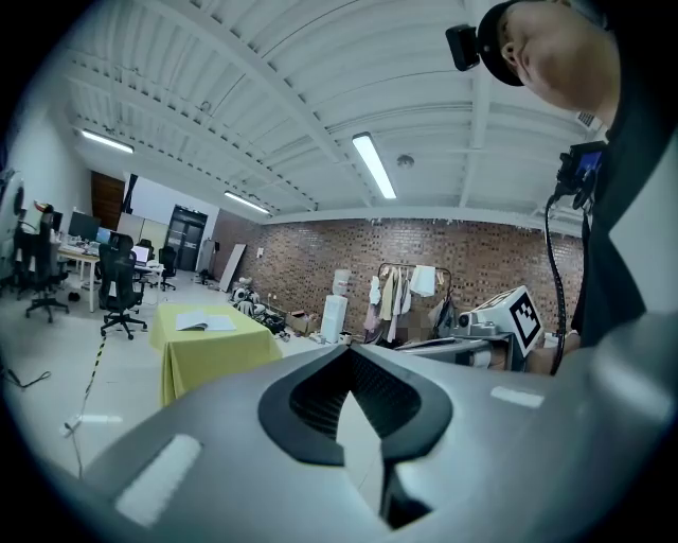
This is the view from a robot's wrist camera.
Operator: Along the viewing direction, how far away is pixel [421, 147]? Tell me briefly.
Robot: It's about 5.3 feet away.
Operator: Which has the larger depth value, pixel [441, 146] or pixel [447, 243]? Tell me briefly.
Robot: My answer is pixel [447, 243].
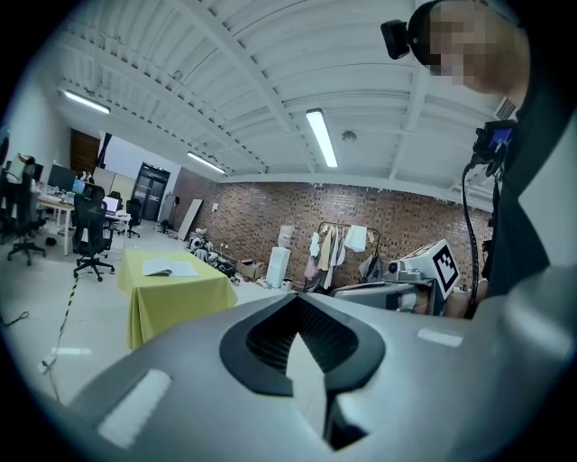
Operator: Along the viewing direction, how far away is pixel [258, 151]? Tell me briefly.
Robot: It's about 9.7 feet away.
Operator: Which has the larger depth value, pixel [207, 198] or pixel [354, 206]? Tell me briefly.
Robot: My answer is pixel [207, 198].
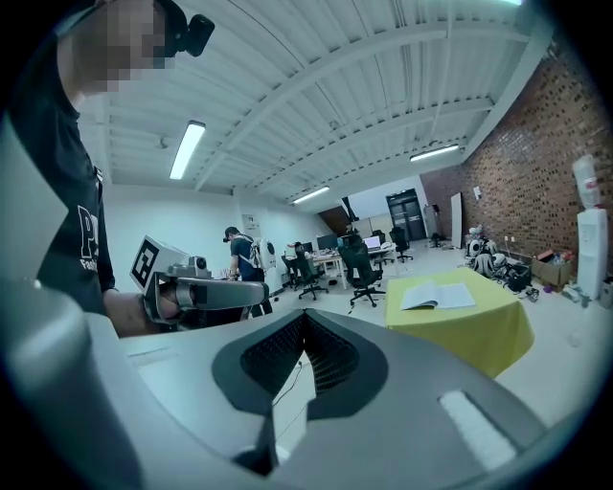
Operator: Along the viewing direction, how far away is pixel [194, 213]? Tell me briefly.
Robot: It's about 8.3 feet away.
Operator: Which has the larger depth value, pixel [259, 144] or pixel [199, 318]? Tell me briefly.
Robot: My answer is pixel [259, 144].
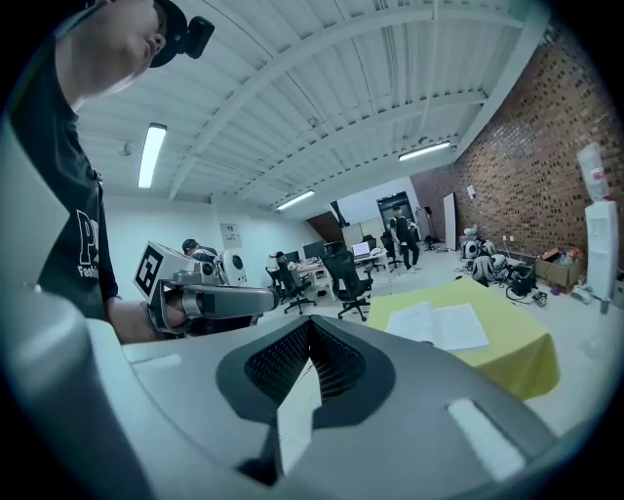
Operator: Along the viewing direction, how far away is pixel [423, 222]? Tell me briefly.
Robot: It's about 19.0 feet away.
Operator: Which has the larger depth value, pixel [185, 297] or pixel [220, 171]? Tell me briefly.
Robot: My answer is pixel [220, 171].
